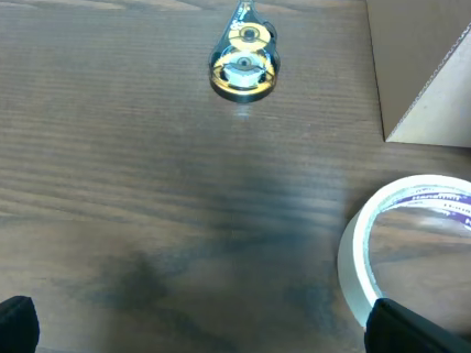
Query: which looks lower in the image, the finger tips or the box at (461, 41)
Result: In the image, the finger tips appear lower than the box at (461, 41).
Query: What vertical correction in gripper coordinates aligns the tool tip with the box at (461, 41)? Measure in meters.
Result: It's 0.063 m up.
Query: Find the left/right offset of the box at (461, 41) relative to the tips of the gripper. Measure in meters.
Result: Just about 0.111 m to the right.
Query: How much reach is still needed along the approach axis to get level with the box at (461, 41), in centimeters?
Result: Still 9.2 cm.
